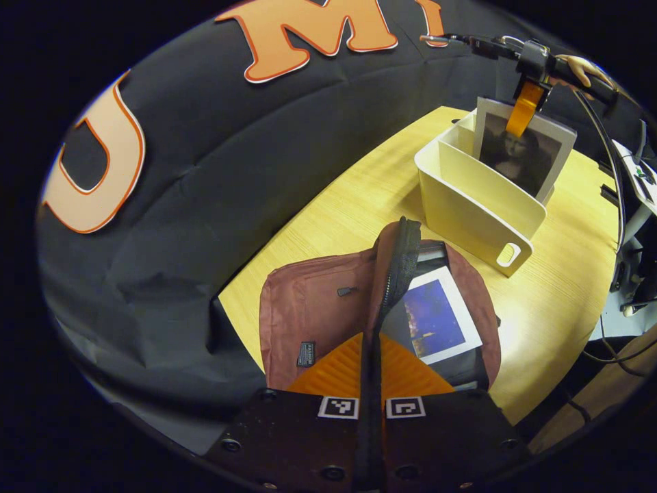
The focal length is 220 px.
[request] how far is the point at (272, 116) from the maroon schoolbag at (317, 308) in real life
I need it in mm.
[reply] approx. 396 mm
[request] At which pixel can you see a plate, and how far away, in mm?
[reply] can't see any plate
[request] Give an estimate of the distance between the point at (376, 233) and the point at (387, 381). I need it in mm.
[reply] approx. 427 mm
